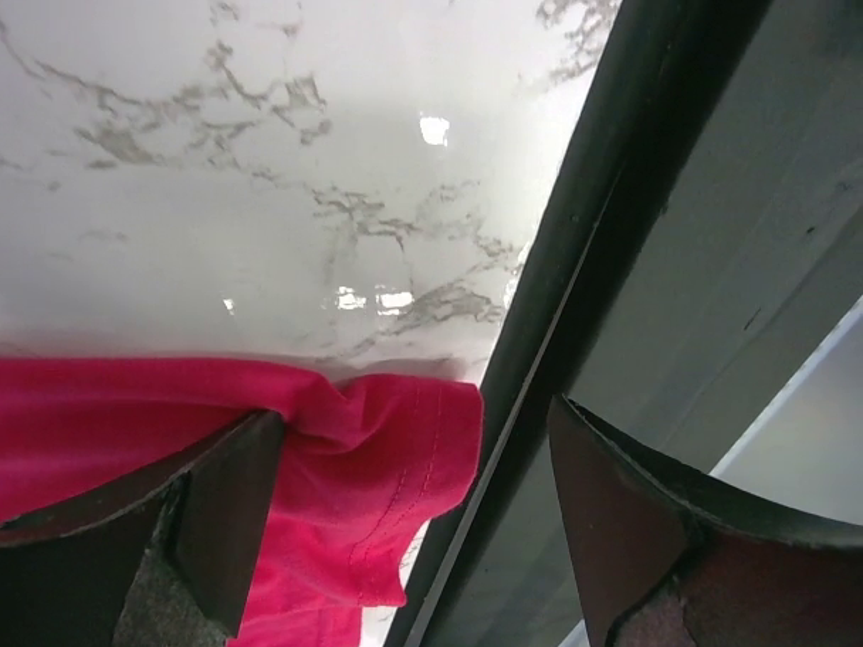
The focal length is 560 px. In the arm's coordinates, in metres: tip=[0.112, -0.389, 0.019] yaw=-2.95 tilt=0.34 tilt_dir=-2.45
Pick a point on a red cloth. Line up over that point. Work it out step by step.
Red cloth: at (382, 447)
Spot straight below the gripper: (410, 409)
Offset right in the picture ≈ -0.010 m
Offset up in the picture ≈ -0.007 m
Picture right, in the arm's axes = (cos(yaw), sin(yaw)) = (cos(-2.95), sin(-2.95)) = (-0.982, -0.190)
Picture up, in the arm's axes = (-sin(yaw), cos(yaw)) = (0.190, -0.982)
Move = offset right · picture right + offset up · picture up = -0.010 · (-0.982, -0.190) + (-0.007) · (0.190, -0.982) = (0.008, 0.009) m
Target = tip + move = (0.112, -0.389) + (0.008, 0.009) = (0.120, -0.380) m
Length of the move = √(0.008² + 0.009²) = 0.012 m
Lined up to begin with (within 0.02 m)? 0.012 < 0.02, so yes
